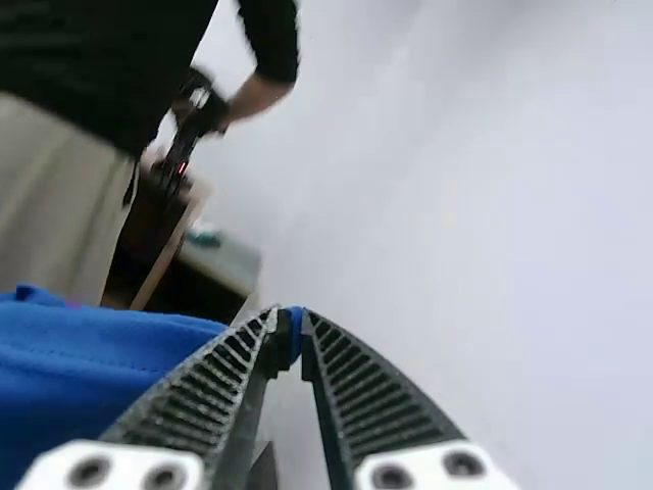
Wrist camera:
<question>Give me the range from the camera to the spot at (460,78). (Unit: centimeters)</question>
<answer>Depth: 140.7 cm.</answer>
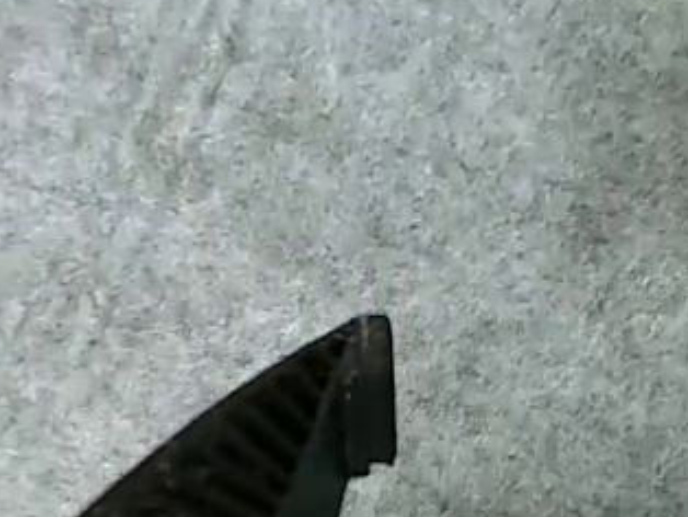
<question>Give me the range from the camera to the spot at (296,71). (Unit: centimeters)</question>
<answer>Depth: 16.7 cm.</answer>
